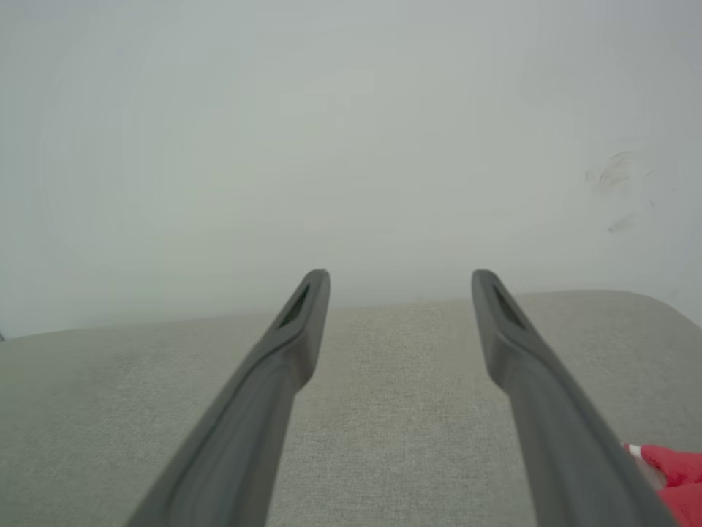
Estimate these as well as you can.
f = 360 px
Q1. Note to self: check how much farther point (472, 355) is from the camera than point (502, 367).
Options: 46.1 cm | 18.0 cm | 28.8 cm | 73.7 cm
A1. 28.8 cm

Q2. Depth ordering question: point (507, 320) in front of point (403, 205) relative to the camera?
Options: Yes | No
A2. Yes

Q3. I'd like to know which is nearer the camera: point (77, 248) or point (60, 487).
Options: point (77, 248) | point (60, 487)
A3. point (60, 487)

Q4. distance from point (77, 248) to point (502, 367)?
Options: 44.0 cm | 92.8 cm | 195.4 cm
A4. 92.8 cm

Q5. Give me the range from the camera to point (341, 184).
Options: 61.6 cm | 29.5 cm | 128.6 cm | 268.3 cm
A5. 61.6 cm

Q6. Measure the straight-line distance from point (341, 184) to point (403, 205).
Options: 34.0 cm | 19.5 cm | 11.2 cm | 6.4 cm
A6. 11.2 cm

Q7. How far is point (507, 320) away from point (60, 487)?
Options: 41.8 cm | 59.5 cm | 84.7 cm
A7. 41.8 cm

